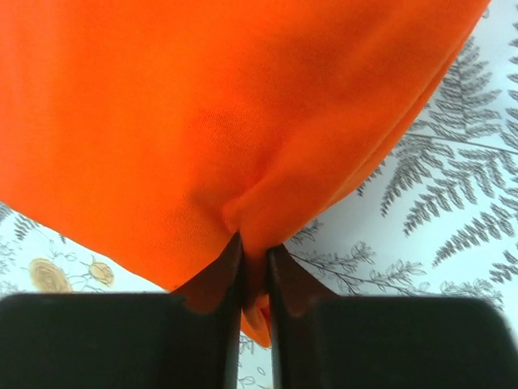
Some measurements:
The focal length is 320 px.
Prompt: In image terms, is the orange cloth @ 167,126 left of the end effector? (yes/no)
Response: Yes.

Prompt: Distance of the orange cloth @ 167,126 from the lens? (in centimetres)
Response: Approximately 14 centimetres.

